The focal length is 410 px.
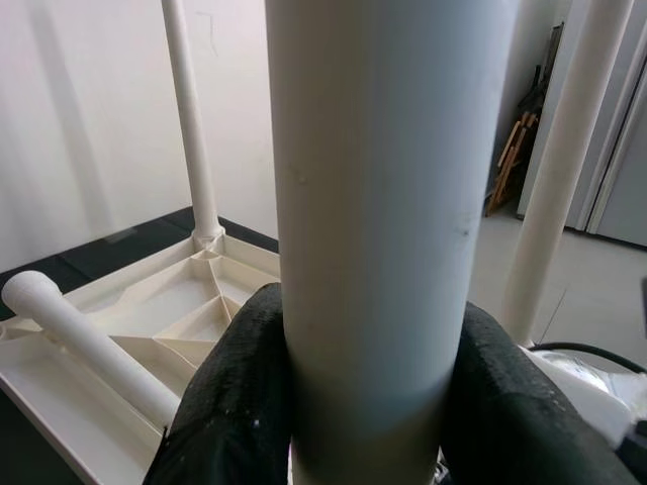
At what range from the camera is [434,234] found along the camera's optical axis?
56 mm

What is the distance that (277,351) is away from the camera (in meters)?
0.07

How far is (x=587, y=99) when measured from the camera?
1.038ft

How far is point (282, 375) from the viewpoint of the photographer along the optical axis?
0.221 ft

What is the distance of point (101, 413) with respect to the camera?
317 mm

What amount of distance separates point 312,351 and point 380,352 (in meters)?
0.01

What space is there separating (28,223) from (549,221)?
693 millimetres

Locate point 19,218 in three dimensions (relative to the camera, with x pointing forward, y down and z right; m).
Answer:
(0.604, -0.038, -0.461)

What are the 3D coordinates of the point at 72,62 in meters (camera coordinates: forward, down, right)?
(0.582, -0.261, -0.369)

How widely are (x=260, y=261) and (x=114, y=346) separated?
20.9 cm

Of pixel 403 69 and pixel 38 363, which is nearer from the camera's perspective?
pixel 403 69

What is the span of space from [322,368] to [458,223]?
3.0 centimetres

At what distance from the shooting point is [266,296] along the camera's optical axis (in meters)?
0.08

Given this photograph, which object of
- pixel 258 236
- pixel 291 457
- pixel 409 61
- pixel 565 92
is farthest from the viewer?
pixel 258 236

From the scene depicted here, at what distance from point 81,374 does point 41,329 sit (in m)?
0.07

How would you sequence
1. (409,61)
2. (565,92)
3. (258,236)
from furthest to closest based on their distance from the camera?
(258,236) > (565,92) > (409,61)

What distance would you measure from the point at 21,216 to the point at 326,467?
0.71 meters

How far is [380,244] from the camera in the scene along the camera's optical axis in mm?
55

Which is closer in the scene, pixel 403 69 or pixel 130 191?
pixel 403 69

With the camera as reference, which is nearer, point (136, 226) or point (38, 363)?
point (38, 363)

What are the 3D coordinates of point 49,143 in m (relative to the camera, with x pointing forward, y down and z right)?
(0.598, -0.148, -0.413)

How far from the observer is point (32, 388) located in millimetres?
343

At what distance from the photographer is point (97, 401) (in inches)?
12.80
